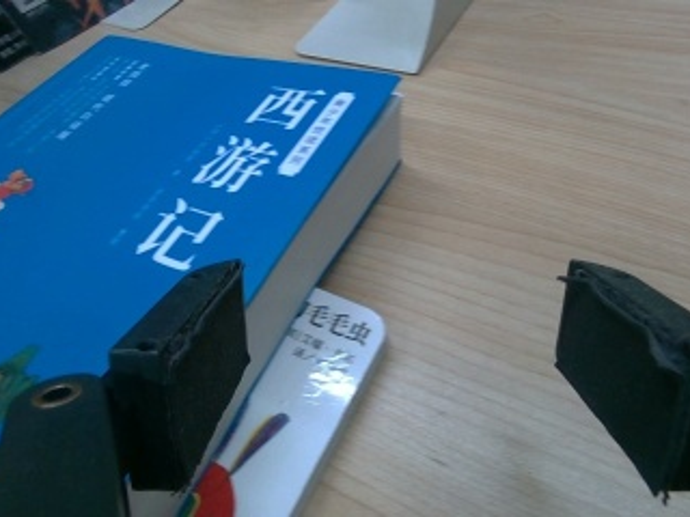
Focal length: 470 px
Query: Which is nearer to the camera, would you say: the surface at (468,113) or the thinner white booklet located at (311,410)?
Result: The thinner white booklet located at (311,410).
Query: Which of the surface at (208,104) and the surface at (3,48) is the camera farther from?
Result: The surface at (3,48).
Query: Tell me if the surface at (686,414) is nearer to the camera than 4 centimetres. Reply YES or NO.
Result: NO.
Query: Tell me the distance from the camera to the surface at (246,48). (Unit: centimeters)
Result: 29.9 centimetres.
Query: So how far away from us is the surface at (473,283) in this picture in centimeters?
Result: 17.2 centimetres.
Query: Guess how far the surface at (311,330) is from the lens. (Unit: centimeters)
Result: 15.9 centimetres.
